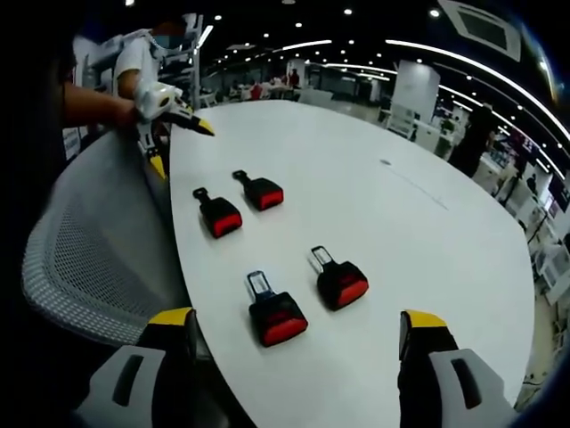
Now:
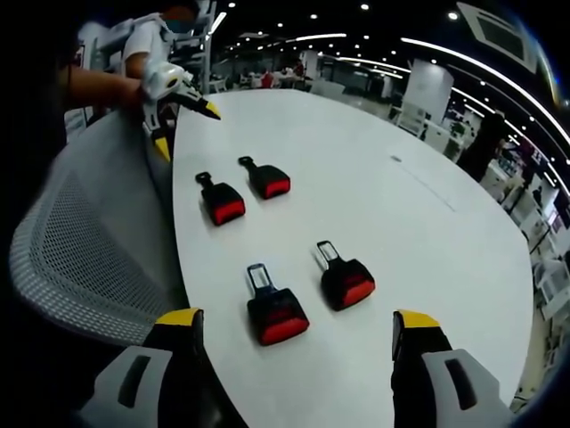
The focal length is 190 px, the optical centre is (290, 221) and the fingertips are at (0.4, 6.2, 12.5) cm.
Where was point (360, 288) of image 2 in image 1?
[353, 288]
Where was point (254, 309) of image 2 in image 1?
[255, 313]
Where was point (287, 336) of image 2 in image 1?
[287, 336]
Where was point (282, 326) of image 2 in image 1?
[283, 327]
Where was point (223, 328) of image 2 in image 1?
[228, 332]
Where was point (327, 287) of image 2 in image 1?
[323, 289]
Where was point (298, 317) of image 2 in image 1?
[297, 318]
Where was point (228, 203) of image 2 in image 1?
[225, 216]
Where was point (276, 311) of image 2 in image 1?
[276, 314]
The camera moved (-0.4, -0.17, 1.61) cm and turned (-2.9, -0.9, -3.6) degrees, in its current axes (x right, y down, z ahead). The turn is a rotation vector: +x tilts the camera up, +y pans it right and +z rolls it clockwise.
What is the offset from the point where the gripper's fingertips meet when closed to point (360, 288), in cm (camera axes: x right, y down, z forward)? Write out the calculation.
In image 1: (353, 288)
Lens distortion: small
Without the rotation = (353, 288) rotated by (2.9, 0.9, 3.6) degrees = (351, 282)
Shift in x = 351 - 360 = -9 px, too small to triangulate
Depth ≈ 18.1 cm
Right of the camera ≈ 7.3 cm
Down from the camera ≈ 7.0 cm
Offset = (right, down, depth) - fingertips = (7.3, 7.0, 18.1) - (0.4, 6.2, 12.5) = (6.9, 0.8, 5.6) cm
If I closed now, would that point be between the fingertips? no
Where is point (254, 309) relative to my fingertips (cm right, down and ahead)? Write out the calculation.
In image 1: (255, 313)
Lens distortion: small
Without the rotation = (255, 313) rotated by (2.9, 0.9, 3.6) degrees = (254, 299)
Shift in y = 299 - 309 = -10 px
Pixels from centre = 299 - 221 = 78 px
Depth = (focal length * move down - pixels from centre * move ahead) / shift = (190 * (-0.17) - 78 * 1.61) / (-10) = (-32.3 - 125.58) / (-10) = -157.88 / (-10) = 15.8 cm
Right of the camera ≈ -3.3 cm
Down from the camera ≈ 8.1 cm
Offset = (right, down, depth) - fingertips = (-3.3, 8.1, 15.8) - (0.4, 6.2, 12.5) = (-3.7, 1.9, 3.3) cm
If I closed now, would that point be between the fingertips? no
